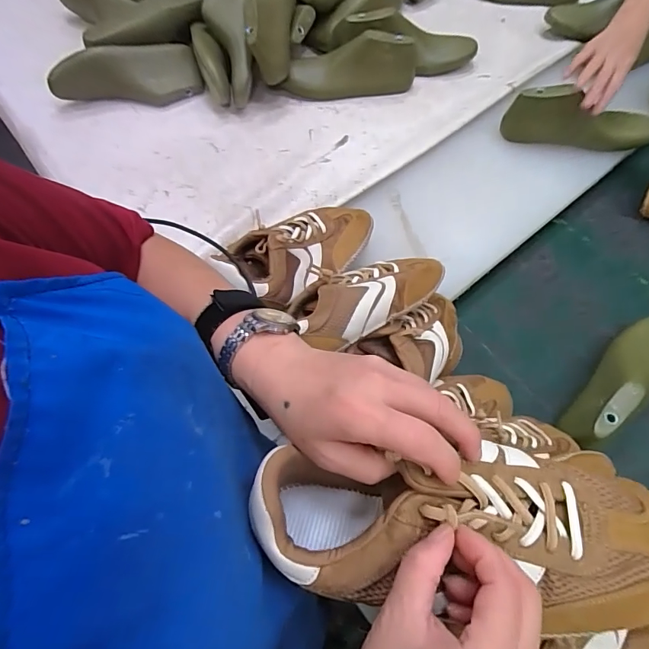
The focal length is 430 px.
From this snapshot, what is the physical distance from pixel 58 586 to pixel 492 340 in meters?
0.596

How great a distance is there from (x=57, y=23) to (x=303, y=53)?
548mm

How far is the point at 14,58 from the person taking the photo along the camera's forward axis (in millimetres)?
911

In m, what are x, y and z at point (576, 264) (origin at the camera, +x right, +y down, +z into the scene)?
(0.430, -0.102, 0.742)

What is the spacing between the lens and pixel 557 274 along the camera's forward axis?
2.397ft

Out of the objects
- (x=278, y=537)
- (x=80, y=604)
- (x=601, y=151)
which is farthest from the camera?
(x=601, y=151)

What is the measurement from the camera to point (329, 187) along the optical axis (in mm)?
728

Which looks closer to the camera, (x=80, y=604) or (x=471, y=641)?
(x=80, y=604)

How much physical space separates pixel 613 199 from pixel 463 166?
305mm

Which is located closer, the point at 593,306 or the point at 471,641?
the point at 471,641

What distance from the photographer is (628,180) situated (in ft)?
2.770

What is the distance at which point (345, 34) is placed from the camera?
84.2cm

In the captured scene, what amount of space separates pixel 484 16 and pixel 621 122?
1.467 ft

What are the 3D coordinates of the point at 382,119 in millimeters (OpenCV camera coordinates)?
(111, -388, 825)

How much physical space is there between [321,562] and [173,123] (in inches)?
32.09

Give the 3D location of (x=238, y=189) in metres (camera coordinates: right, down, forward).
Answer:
(-0.147, -0.230, 0.740)

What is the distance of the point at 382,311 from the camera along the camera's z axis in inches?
19.21

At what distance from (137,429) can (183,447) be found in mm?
26

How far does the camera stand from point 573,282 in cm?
72.4

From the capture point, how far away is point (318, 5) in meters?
0.872

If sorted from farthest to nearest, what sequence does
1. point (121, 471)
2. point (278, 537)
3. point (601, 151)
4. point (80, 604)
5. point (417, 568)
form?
point (601, 151)
point (278, 537)
point (417, 568)
point (121, 471)
point (80, 604)

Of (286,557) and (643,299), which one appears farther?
(643,299)

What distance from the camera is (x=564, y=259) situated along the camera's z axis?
74.4 cm
